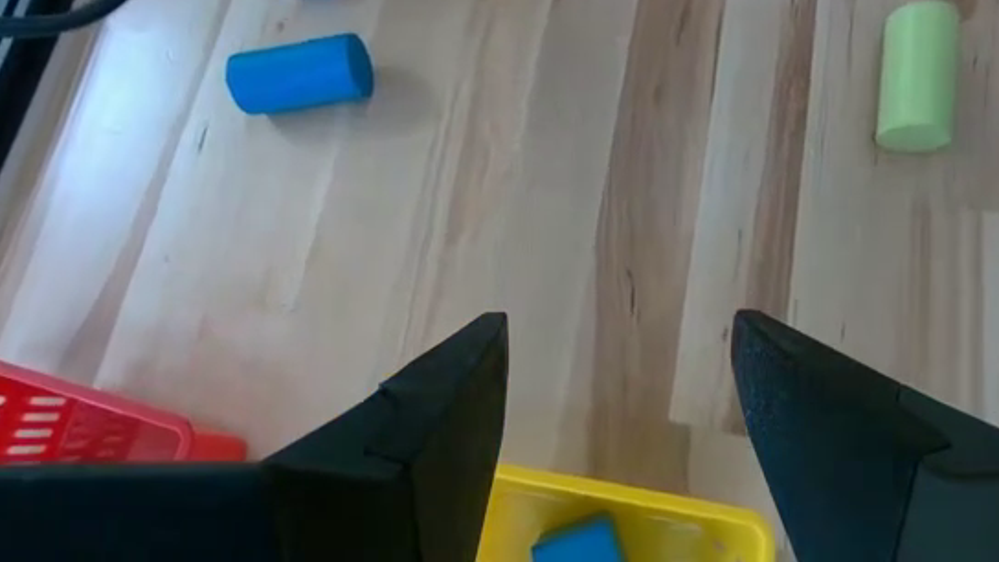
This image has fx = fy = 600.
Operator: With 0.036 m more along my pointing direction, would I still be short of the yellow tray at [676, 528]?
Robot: yes
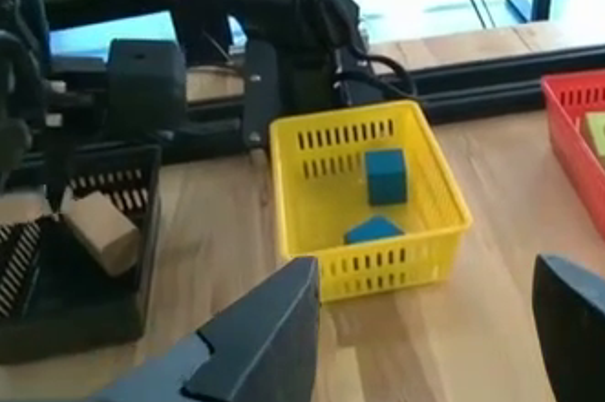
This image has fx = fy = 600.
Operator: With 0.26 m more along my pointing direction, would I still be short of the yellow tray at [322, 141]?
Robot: yes
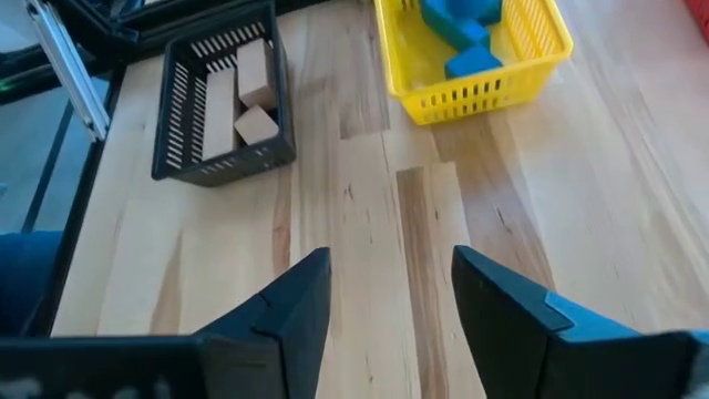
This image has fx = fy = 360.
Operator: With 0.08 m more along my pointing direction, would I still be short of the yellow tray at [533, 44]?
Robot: yes
